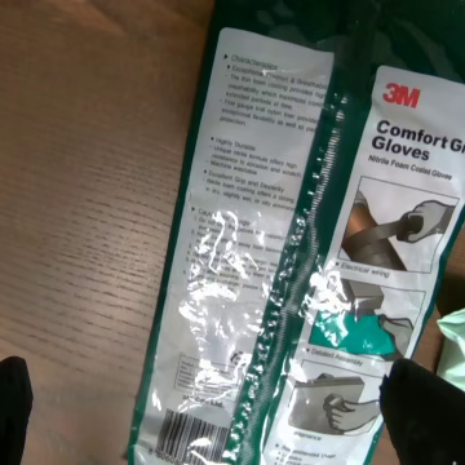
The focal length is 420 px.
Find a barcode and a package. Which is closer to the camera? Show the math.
Barcode: pixel (190, 439), depth ≈ 22.9 cm
Package: pixel (359, 91), depth ≈ 17.7 cm
Depths: 17.7 < 22.9
Answer: package
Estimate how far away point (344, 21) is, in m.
0.175
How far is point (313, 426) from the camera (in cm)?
21.8
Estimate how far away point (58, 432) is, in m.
0.251
